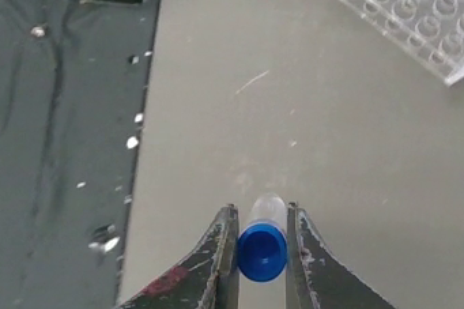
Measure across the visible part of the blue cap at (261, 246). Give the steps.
True size ≈ 1.5 cm
Endpoints: (261, 222), (261, 281)
Size in pixels = 281 - 222 = 59 px
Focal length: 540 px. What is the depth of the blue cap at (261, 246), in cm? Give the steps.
Depth = focal length · true size / size in pixels = 540 · 1.5 / 59 = 13.7 cm
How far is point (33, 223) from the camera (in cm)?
34.6
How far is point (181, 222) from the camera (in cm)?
35.2
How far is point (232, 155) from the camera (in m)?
0.358
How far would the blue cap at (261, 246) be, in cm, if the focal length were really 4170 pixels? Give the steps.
Depth = focal length · true size / size in pixels = 4170 · 1.5 / 59 = 106.0 cm
